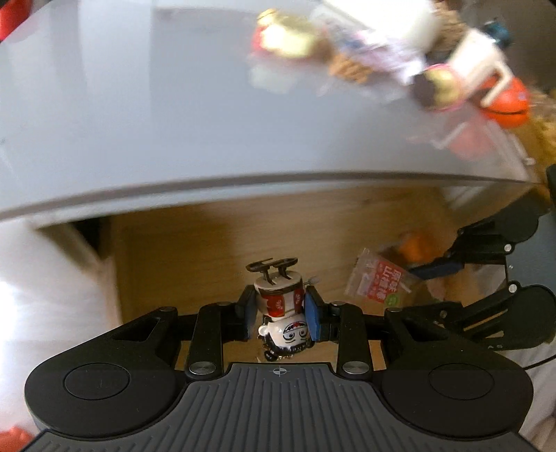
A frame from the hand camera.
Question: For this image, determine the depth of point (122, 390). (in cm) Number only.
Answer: 4.7

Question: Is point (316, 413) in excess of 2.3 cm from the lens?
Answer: Yes.

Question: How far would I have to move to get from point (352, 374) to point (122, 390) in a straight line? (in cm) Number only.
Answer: 6.0

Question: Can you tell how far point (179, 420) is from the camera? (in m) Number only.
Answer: 0.043

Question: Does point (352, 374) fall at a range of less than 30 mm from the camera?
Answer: No.

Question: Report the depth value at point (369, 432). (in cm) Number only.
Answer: 4.0

